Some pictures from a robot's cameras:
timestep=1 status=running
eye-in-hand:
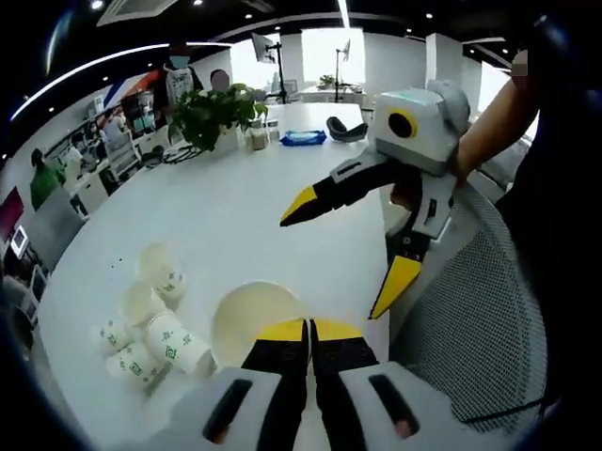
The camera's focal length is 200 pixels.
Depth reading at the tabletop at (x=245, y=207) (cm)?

Approximately 45.0 centimeters

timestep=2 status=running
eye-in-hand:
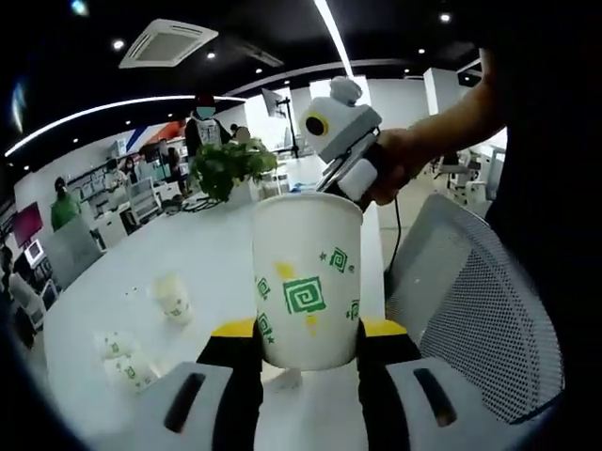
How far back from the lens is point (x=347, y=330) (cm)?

Approximately 8.4 centimeters

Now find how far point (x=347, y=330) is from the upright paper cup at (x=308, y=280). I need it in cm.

Approximately 3.2 centimeters

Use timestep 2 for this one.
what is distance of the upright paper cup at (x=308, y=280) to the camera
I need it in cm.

Approximately 8.5 centimeters

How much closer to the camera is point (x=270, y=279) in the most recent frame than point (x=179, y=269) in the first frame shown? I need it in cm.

18.9 centimeters

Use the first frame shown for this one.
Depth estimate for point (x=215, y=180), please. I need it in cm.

Approximately 56.7 centimeters

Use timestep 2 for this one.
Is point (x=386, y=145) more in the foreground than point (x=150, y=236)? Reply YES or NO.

YES

